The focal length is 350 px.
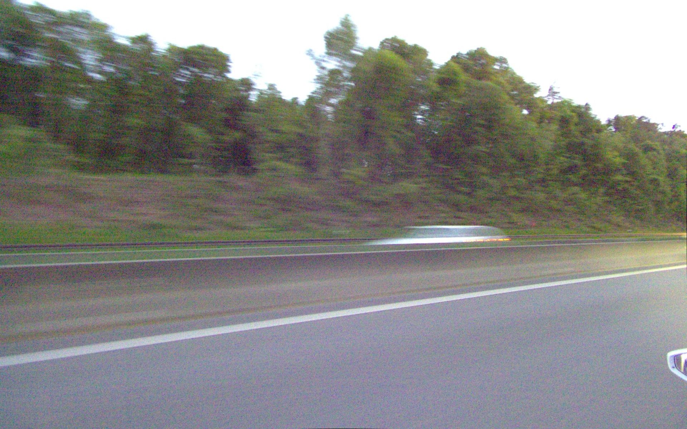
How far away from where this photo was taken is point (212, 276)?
5.25 meters

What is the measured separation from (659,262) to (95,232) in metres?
29.6

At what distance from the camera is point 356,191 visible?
4177 centimetres

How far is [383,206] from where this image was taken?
40.4m

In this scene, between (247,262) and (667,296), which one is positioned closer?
(247,262)

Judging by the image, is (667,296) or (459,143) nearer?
(667,296)

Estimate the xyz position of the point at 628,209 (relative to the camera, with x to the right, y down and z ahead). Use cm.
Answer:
(5739, -144, 7151)

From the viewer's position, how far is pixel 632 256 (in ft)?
40.9

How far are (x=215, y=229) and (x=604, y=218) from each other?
229 feet

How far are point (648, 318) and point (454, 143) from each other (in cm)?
4783

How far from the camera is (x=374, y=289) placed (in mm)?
6590

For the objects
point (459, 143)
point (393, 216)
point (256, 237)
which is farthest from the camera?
point (459, 143)

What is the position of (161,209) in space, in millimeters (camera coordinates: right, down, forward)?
(-14742, -559, 28213)

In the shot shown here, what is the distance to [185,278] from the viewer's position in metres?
5.09

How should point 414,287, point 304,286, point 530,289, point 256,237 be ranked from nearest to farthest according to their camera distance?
point 304,286 < point 414,287 < point 530,289 < point 256,237

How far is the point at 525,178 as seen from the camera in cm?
6086

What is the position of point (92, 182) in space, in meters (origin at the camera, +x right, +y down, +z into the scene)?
(-20.43, -2.66, 28.35)

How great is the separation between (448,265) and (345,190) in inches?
1341

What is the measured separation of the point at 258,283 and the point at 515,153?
2501 inches

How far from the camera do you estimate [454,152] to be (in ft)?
164

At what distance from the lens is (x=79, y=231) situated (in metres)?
22.6

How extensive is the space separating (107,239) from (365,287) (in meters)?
22.4

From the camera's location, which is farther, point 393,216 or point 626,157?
point 626,157
